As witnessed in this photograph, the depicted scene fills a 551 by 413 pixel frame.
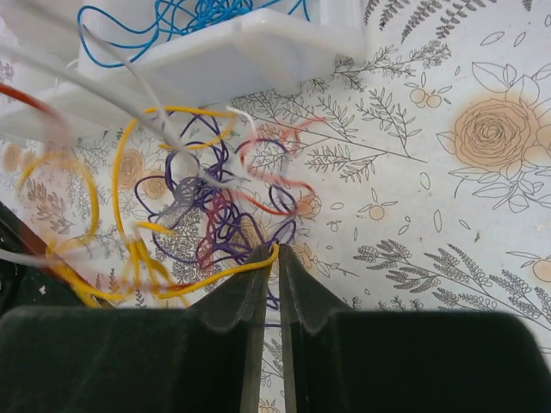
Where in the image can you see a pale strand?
(157, 119)

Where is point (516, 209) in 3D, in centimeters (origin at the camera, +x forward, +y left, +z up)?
(17.7, -12.7, 0.0)

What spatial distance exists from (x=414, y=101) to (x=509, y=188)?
0.075 m

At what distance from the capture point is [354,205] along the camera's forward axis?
8.51 inches

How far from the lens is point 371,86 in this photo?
0.223m

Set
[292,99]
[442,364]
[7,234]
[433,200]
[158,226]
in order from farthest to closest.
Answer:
[7,234] → [158,226] → [292,99] → [433,200] → [442,364]

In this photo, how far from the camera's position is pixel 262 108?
258 millimetres

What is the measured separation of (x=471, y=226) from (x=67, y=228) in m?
0.359

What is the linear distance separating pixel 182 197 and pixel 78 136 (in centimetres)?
15.7

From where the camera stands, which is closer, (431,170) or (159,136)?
(431,170)

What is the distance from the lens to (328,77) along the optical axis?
0.237m

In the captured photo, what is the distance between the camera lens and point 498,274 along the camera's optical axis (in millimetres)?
176

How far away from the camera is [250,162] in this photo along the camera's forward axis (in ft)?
0.836

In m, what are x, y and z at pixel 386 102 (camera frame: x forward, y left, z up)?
(0.217, -0.071, 0.069)

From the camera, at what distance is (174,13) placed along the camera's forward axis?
0.282m

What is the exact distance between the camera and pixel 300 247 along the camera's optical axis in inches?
8.95

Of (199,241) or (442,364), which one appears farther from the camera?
(199,241)

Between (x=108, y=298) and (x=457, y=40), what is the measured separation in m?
0.326

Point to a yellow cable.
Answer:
(202, 284)
